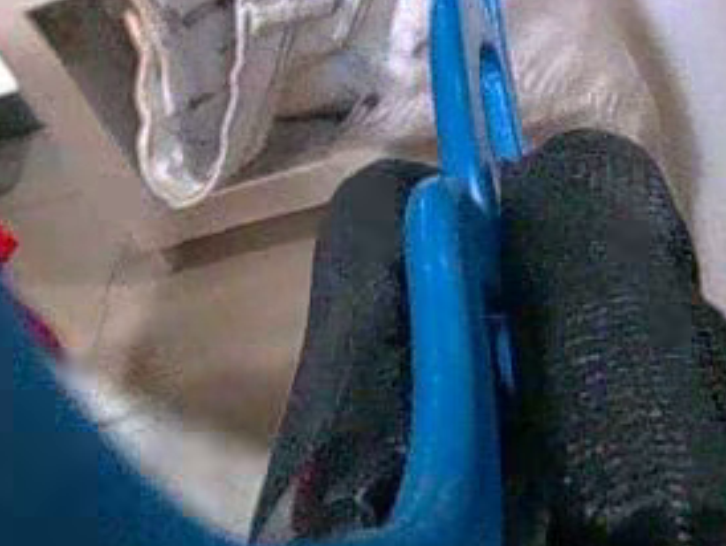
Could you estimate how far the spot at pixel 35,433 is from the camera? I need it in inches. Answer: 2.0 in
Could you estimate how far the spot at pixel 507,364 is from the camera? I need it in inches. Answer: 3.0 in
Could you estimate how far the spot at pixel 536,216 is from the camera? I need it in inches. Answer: 3.3 in
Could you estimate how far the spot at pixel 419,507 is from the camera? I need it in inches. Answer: 2.4 in
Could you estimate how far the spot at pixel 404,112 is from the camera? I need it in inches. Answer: 21.9 in
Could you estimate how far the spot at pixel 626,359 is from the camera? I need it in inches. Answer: 2.6 in
